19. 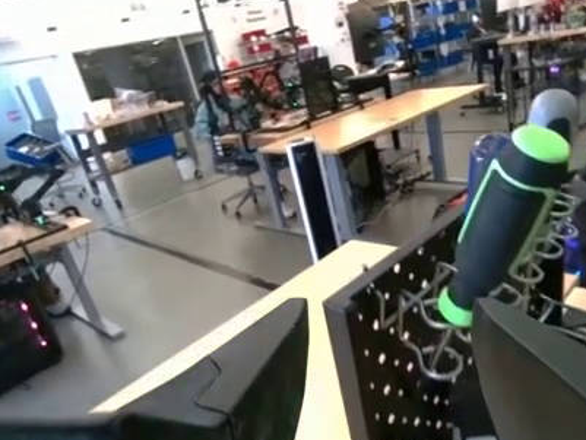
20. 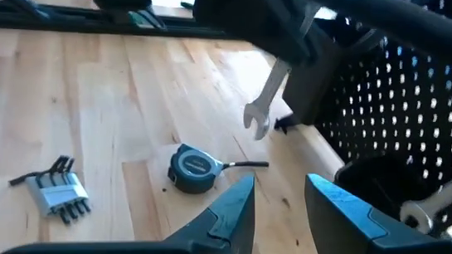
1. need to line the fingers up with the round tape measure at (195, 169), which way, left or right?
Left.
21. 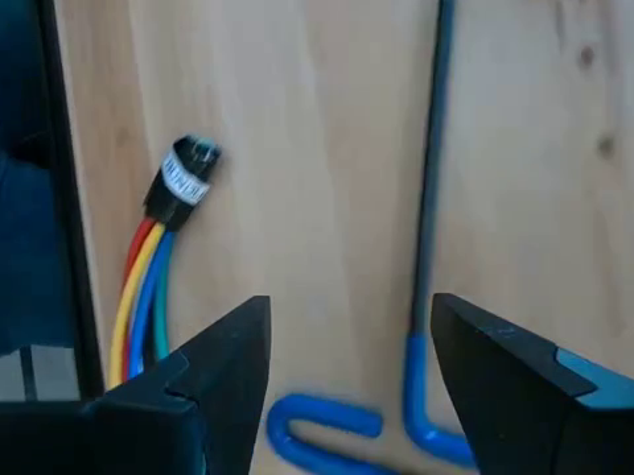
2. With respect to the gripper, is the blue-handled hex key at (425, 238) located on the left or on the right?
Right.
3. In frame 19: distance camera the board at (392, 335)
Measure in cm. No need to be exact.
Approx. 28 cm.
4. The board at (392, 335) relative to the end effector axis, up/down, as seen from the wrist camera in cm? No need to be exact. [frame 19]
Down 10 cm.
